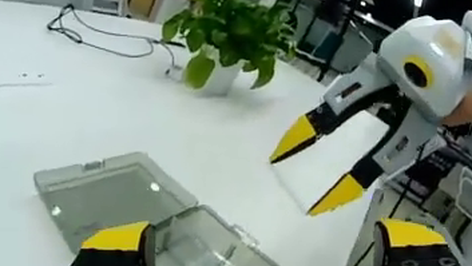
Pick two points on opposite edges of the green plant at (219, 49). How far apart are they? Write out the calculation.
True span ≈ 26.9 cm
Edge pixels: (187, 83), (261, 6)
Span in the image = sqrt((261 - 187)^2 + (83 - 6)^2) = 107 px
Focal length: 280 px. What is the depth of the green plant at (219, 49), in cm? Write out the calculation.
Distance = focal length * true span / span in the image = 280 * 26.9 / 107 = 70.4 cm
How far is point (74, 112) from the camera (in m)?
0.392
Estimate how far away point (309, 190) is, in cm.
53.4
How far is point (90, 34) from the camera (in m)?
0.739
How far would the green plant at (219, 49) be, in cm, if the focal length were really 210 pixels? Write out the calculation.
Distance = focal length * true span / span in the image = 210 * 26.9 / 107 = 52.8 cm
